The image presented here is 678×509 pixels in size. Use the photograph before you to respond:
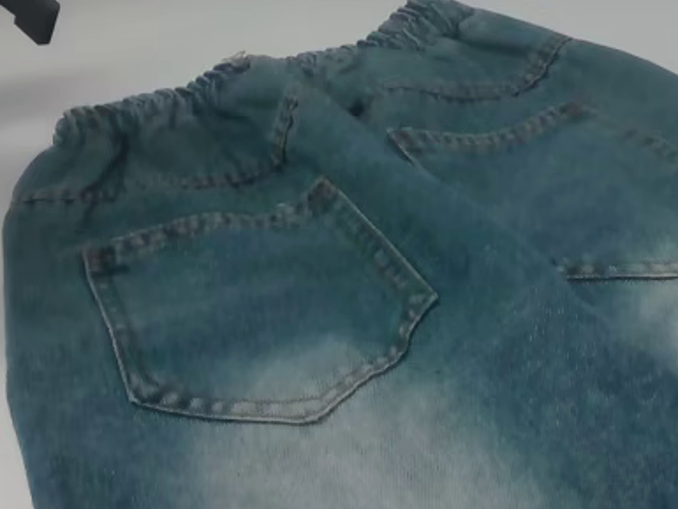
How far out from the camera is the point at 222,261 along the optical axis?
447 mm

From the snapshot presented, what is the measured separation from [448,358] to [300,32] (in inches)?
13.60

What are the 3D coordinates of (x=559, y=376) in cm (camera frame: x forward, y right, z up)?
(36.5, 7.3, -4.1)

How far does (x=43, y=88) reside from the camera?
0.627m

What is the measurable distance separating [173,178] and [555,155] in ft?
0.592

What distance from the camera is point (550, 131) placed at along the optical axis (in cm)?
51.8

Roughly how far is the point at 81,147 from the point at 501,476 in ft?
0.945

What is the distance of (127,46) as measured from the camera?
67.7cm

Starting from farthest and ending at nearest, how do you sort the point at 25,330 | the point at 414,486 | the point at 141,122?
1. the point at 141,122
2. the point at 25,330
3. the point at 414,486

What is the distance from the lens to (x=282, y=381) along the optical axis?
0.383 m

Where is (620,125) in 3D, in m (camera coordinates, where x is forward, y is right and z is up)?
(0.515, 0.134, 0.062)

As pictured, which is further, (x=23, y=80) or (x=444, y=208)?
(x=23, y=80)

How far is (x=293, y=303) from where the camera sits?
0.420m

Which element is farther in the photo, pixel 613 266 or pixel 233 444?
pixel 613 266

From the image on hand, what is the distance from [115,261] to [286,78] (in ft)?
0.466

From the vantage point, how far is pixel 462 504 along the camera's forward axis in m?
0.331

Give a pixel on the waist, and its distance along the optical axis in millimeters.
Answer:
(236, 95), 545 millimeters

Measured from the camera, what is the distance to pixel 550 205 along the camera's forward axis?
1.519ft
